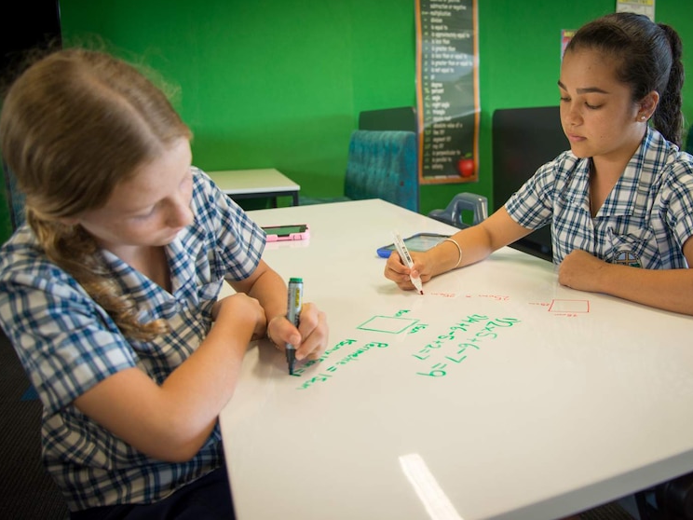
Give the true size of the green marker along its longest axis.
About 129 mm
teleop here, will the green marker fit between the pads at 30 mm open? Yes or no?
Yes
